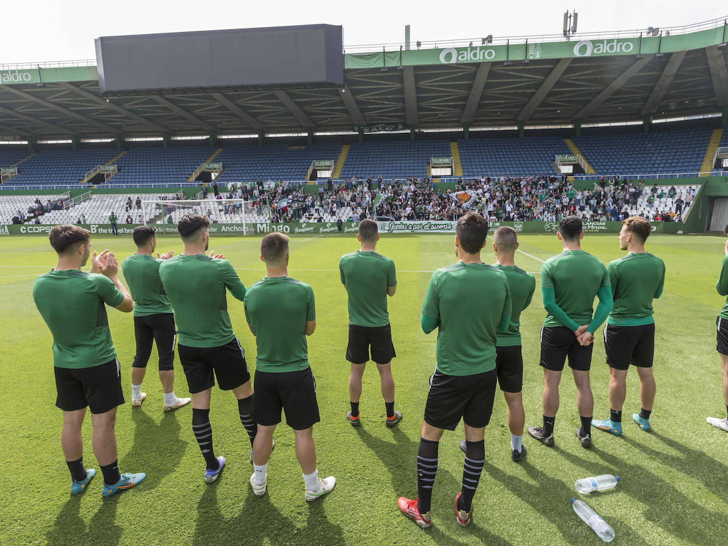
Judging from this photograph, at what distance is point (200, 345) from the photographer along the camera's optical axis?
145 inches

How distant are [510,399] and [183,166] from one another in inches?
1995

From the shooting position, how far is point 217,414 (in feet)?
16.2

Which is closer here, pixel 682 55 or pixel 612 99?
pixel 682 55

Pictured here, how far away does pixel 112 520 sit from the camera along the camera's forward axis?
3.31 meters

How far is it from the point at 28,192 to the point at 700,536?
180ft

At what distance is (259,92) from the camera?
1437 inches

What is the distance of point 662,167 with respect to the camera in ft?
123

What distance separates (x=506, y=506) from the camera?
3325mm

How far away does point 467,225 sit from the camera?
2.94m

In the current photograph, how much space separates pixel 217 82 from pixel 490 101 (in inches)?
1014

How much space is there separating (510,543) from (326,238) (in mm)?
25615

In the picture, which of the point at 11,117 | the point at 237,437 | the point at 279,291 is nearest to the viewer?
the point at 279,291

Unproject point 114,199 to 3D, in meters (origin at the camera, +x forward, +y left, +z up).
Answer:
(40.19, 25.08, 7.37)

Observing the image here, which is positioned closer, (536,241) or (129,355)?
(129,355)

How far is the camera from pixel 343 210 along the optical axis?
1421 inches

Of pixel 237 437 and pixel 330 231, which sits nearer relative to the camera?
pixel 237 437

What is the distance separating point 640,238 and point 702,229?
3897 centimetres

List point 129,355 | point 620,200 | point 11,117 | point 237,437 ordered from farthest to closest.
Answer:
point 11,117
point 620,200
point 129,355
point 237,437

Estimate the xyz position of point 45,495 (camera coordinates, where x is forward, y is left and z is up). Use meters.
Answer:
(3.58, 2.84, -1.99)

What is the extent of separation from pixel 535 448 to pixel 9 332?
10.0 m

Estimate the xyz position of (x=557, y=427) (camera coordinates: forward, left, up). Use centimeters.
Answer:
(452, -227, -181)

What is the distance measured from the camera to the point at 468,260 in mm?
2968
